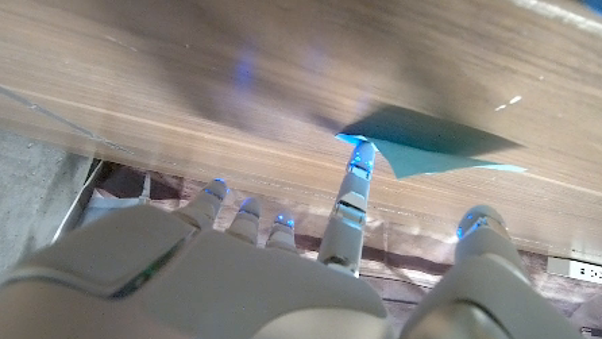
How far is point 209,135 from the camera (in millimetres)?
266

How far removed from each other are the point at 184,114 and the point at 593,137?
22.8 centimetres

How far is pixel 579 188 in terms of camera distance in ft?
0.616

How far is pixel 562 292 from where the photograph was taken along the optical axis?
2.766 ft

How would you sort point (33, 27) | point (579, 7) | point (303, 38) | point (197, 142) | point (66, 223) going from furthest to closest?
point (66, 223), point (197, 142), point (33, 27), point (303, 38), point (579, 7)

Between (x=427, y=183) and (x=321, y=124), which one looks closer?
(x=321, y=124)

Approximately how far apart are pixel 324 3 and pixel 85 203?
0.780m

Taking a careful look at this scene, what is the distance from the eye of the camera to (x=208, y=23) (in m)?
0.106

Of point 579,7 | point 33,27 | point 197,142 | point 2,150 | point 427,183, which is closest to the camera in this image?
point 579,7

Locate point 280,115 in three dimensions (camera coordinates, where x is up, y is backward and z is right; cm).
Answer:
(2.9, -17.7, -1.2)

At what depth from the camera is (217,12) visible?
0.099 metres

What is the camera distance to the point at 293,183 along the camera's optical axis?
1.475 feet

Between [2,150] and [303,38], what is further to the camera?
[2,150]

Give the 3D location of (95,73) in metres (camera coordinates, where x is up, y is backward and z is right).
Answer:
(0.050, -0.179, -0.117)

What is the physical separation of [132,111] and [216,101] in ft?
0.338

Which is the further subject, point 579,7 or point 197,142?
point 197,142

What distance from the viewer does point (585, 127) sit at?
0.114 m

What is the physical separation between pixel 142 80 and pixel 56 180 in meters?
0.721

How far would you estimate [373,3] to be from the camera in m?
0.079

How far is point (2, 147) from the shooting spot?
21.91 inches

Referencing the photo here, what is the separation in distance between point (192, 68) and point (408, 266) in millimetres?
782

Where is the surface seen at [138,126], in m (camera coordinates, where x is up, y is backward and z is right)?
(0.037, -0.291, -0.152)

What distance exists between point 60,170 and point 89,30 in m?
0.756
